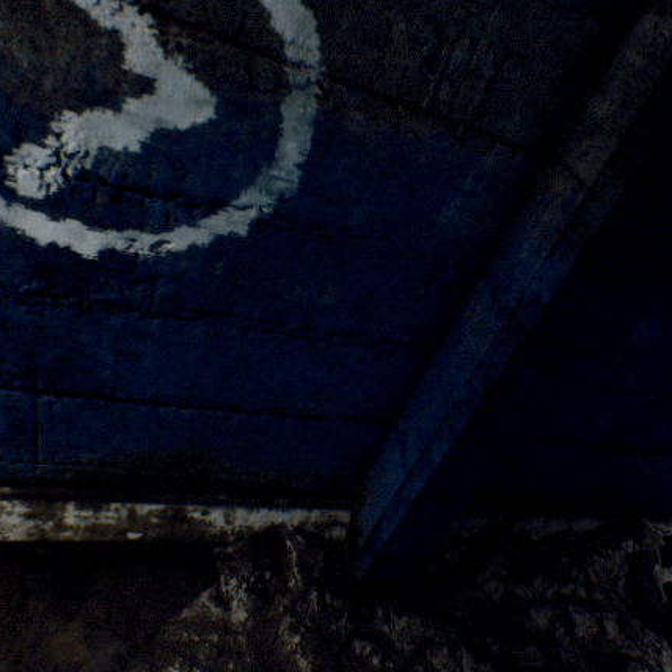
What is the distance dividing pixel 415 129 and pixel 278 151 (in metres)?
0.29

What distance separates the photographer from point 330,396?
1.56 m

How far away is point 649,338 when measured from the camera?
152 centimetres

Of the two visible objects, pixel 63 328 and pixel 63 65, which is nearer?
pixel 63 65

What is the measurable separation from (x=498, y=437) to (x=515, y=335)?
33 centimetres

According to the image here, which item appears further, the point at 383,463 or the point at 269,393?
the point at 383,463

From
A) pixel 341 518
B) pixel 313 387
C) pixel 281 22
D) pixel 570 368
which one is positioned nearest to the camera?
pixel 281 22

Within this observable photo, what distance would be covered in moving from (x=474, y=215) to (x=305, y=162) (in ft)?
1.39

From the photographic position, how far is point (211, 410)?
155cm

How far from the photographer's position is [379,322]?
1.38m

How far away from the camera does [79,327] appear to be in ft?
4.28

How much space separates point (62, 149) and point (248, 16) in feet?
1.45

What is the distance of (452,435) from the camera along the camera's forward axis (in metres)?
1.26

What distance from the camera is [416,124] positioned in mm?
1011

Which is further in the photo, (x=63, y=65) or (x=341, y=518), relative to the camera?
(x=341, y=518)

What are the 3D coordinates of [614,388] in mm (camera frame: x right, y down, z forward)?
(988, 185, 1680)

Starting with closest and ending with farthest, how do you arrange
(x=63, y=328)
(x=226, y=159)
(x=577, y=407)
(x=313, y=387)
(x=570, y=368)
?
(x=226, y=159), (x=570, y=368), (x=63, y=328), (x=313, y=387), (x=577, y=407)

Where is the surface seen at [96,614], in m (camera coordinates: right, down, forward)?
(-0.69, 0.82, 1.66)

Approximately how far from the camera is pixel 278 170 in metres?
1.06

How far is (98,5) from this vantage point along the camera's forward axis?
85cm

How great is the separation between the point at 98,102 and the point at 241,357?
69 centimetres

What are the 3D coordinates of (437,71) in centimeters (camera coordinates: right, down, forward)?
(20, -53, 94)

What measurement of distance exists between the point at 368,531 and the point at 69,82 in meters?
1.53
